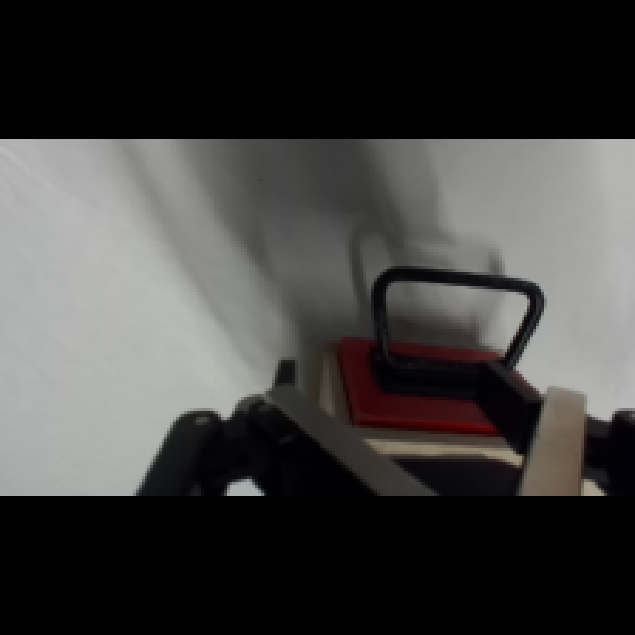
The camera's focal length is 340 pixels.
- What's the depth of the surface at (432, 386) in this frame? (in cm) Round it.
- 20 cm
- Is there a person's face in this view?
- No, there isn't a face anywhere in view.
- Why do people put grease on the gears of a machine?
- Grease reduces friction and wear where the gear teeth rub together.
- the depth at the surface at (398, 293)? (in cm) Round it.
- 25 cm
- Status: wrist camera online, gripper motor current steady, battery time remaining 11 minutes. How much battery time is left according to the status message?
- The status message says 11 minutes of battery time remain.
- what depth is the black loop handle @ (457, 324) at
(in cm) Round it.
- 26 cm
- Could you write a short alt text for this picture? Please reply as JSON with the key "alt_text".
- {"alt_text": "A robot gripper near a red block with a black loop on top, against a pale surface"}
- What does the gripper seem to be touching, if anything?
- Seemingly the black loop's base
